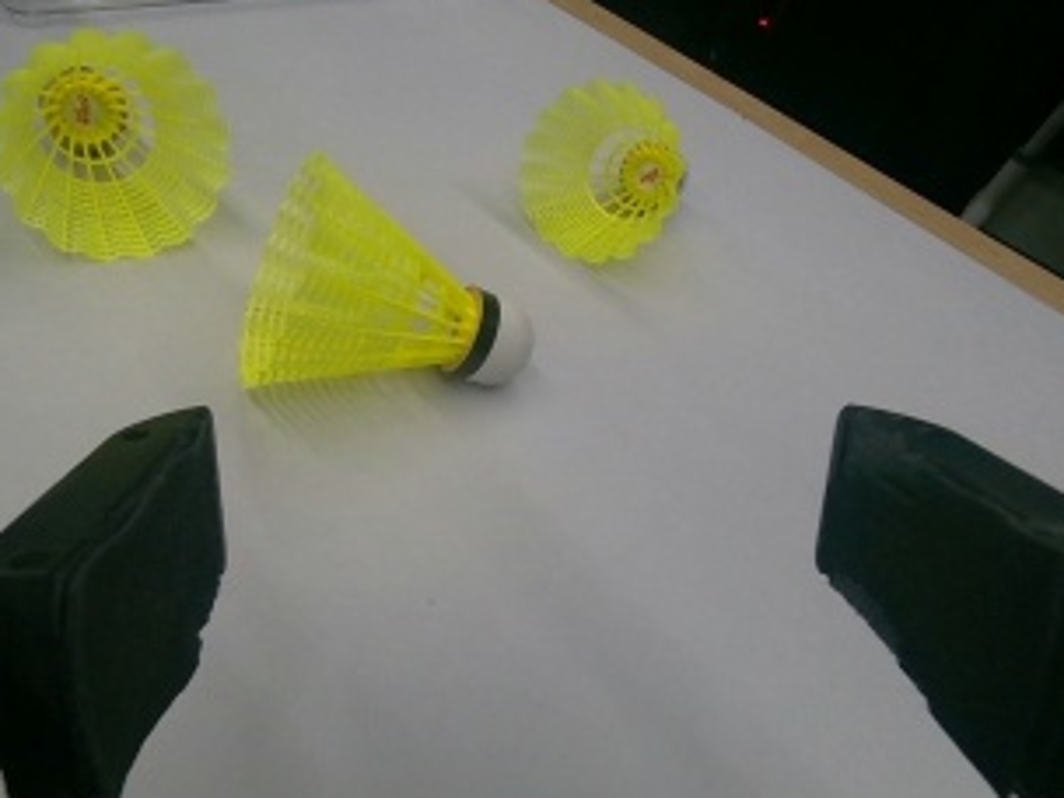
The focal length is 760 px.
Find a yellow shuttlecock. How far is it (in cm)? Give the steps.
Location: (106, 124)
Edge pixels: (110, 36), (110, 257)
Size in pixels = 257 - 36 = 221 px
Actual size ≈ 6.3 cm
Depth = focal length * actual size / size in pixels = 760 * 6.3 / 221 = 21.7 cm
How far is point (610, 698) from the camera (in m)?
0.175
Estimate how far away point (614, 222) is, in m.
0.312
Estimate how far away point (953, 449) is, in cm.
8.0
